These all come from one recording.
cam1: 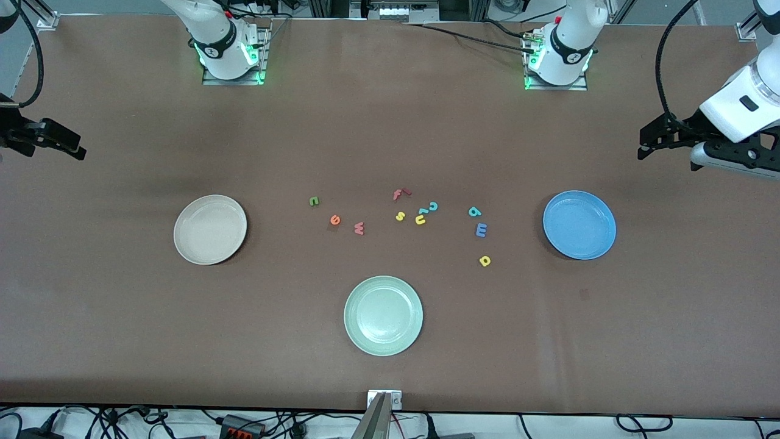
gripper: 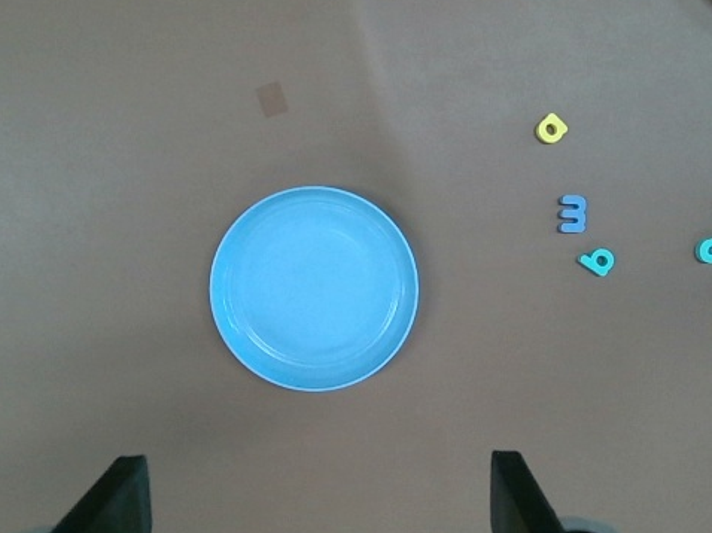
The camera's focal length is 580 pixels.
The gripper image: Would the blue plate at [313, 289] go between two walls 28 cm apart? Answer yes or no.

yes

